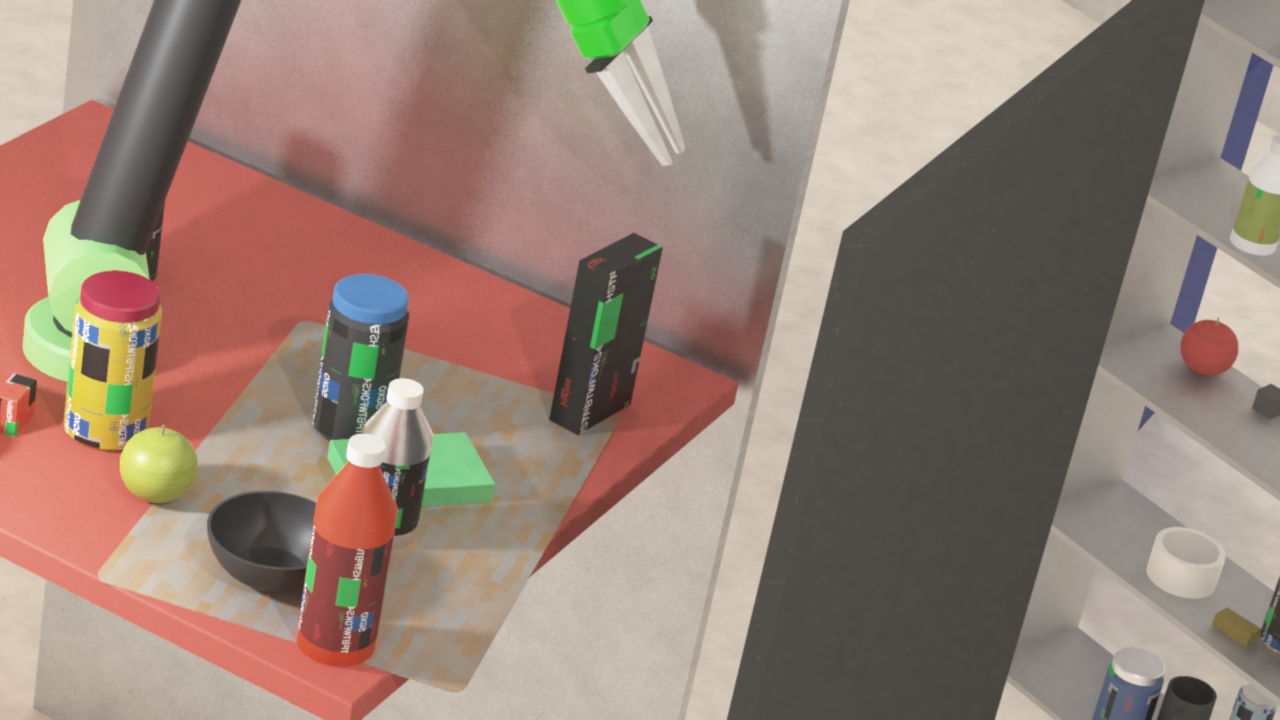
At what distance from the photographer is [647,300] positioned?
9.937 ft

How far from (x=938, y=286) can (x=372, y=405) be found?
71.3 centimetres

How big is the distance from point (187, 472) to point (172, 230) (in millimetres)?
506

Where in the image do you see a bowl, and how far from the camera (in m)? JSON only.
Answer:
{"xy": [263, 538], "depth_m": 2.778}

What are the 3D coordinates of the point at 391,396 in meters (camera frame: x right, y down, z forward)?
(-0.216, 0.032, 2.756)

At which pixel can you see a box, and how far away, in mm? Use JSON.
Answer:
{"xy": [605, 332], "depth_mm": 2986}

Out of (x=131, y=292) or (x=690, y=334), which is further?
(x=690, y=334)

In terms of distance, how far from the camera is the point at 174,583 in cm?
271.5

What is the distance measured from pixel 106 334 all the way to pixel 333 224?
0.538m

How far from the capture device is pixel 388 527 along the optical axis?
2601 mm

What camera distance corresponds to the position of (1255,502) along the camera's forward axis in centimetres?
483.3

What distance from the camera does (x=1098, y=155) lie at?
266.9cm

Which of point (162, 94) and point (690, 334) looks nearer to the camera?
point (162, 94)

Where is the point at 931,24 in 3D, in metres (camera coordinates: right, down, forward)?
(0.566, -0.652, 6.168)

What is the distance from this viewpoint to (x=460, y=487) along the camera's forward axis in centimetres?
288.6

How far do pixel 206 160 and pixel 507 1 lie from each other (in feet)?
1.376

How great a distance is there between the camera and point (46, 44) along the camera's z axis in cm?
543.2

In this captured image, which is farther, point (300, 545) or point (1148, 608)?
point (1148, 608)

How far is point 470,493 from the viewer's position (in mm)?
2894
